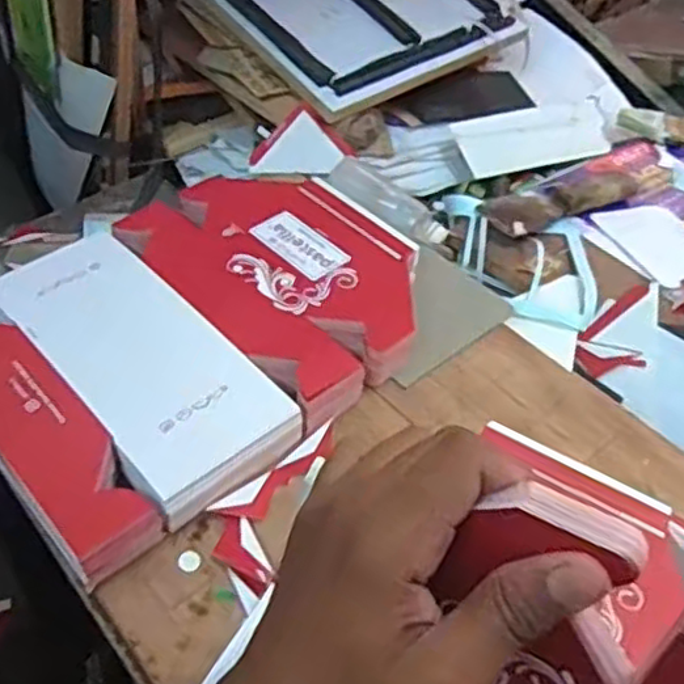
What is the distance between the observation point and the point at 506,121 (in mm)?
978

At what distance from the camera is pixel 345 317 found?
657 millimetres

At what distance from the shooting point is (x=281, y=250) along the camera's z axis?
0.706 m

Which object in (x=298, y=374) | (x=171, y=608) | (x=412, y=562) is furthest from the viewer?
(x=298, y=374)

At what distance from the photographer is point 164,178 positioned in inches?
35.84

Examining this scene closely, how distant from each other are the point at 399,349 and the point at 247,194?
0.748 feet

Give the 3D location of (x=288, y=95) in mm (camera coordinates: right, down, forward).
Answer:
(-59, -273, 860)

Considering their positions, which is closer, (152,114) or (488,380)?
(488,380)

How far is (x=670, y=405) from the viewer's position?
70.0 cm

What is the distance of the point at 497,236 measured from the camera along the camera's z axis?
2.723 ft

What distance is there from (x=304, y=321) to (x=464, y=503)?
0.389 metres

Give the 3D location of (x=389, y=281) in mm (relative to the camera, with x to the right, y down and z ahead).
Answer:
(39, -53, 690)

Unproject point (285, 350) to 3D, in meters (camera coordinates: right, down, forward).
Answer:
(-0.046, 0.006, 0.618)

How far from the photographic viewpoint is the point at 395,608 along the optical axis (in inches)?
10.31

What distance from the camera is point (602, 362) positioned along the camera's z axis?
2.385ft

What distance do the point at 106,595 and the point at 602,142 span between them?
2.608 feet

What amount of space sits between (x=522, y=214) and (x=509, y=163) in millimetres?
144

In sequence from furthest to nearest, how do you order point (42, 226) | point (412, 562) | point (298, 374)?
1. point (42, 226)
2. point (298, 374)
3. point (412, 562)

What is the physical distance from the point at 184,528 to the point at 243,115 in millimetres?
554

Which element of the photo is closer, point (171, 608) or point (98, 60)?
point (171, 608)

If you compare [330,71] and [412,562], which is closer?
[412,562]

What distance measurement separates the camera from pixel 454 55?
96.6cm

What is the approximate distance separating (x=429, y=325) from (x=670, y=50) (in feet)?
2.750
